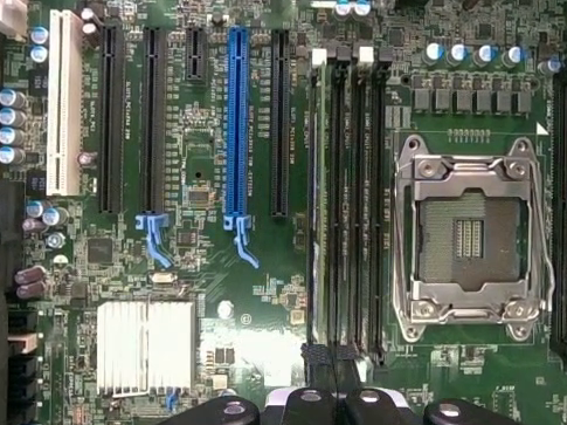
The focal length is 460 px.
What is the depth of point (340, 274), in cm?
23.0
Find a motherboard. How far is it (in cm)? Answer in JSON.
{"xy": [283, 156], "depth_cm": 22.9}
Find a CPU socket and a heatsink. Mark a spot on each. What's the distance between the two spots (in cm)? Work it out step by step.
CPU socket: pixel (470, 244), depth ≈ 23.3 cm
Heatsink: pixel (146, 347), depth ≈ 22.0 cm
Difference across the image ≈ 16.7 cm
Depth difference = 23.3 - 22.0 = 1.3 cm
Total distance = √(difference across the image² + depth difference²) = √(16.7² + 1.3²) = 16.8 cm
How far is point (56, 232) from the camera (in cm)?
22.7
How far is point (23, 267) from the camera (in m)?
0.226
